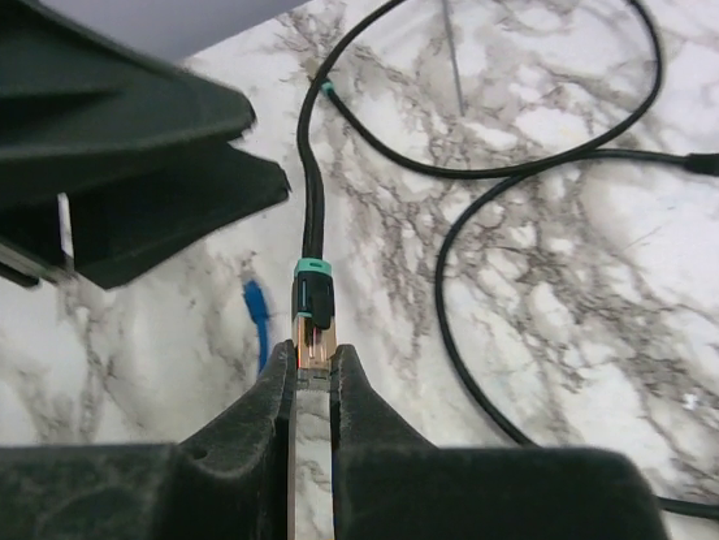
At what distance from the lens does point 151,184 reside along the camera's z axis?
17.1cm

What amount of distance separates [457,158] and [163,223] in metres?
0.258

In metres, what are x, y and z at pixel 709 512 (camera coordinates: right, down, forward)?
(0.163, 0.113, 0.235)

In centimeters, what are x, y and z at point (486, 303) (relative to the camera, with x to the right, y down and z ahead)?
(7.8, 2.1, 31.5)

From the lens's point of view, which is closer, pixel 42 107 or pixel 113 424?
pixel 42 107

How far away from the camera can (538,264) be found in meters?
0.323

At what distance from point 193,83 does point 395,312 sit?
0.211m

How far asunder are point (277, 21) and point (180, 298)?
29.8cm

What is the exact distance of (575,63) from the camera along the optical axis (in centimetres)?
40.5

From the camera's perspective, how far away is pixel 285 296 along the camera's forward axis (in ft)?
1.115

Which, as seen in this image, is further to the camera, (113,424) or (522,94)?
(522,94)

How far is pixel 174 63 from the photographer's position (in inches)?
19.65

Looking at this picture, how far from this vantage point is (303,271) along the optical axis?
6.32 inches

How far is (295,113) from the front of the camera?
16.77 inches

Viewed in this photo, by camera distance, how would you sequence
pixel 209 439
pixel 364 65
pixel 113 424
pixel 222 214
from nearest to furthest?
pixel 209 439 → pixel 222 214 → pixel 113 424 → pixel 364 65

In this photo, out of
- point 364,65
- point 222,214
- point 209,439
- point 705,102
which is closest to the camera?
point 209,439

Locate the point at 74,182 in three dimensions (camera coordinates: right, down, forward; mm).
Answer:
(-74, -23, 130)

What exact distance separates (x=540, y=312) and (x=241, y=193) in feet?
0.687

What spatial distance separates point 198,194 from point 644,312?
0.259 metres

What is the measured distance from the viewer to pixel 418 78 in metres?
0.424

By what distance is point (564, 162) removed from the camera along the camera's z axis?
0.357 metres

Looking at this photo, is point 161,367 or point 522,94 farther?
point 522,94

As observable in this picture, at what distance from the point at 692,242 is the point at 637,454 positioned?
13.8 centimetres
